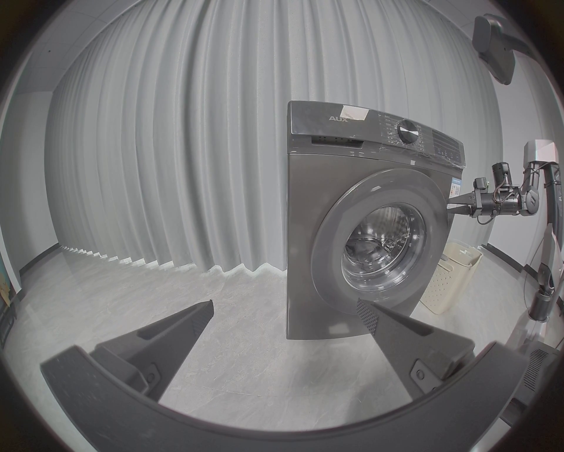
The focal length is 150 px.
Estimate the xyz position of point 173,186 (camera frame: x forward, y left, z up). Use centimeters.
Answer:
(85.2, 70.4, 25.9)

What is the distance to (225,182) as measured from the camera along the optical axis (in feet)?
2.815

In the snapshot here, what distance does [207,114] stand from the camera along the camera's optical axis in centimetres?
67.0

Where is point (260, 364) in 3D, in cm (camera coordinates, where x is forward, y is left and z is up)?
(47.1, 8.4, -54.7)

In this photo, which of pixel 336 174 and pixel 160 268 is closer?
pixel 336 174

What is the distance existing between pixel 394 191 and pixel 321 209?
0.207m

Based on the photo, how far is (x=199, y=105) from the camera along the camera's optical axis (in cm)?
65.8

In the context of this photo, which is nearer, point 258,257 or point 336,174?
point 336,174

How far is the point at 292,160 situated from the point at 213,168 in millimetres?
652

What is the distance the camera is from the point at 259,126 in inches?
29.06

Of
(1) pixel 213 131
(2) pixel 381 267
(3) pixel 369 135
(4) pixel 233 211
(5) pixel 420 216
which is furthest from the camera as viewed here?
(4) pixel 233 211

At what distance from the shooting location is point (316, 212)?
1.185 feet

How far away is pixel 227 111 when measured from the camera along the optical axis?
2.321 ft

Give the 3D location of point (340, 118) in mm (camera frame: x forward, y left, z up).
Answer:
(276, -127, 233)

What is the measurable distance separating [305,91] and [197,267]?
132.5cm

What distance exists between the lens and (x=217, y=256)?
1.005 meters

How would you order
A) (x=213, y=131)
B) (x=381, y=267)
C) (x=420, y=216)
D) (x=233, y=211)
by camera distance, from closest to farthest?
(x=420, y=216), (x=381, y=267), (x=213, y=131), (x=233, y=211)

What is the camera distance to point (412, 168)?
0.991ft

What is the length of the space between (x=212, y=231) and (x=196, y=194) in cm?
24.9

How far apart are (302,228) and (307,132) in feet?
0.728

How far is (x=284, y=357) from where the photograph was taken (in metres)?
0.502

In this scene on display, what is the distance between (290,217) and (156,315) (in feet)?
3.021
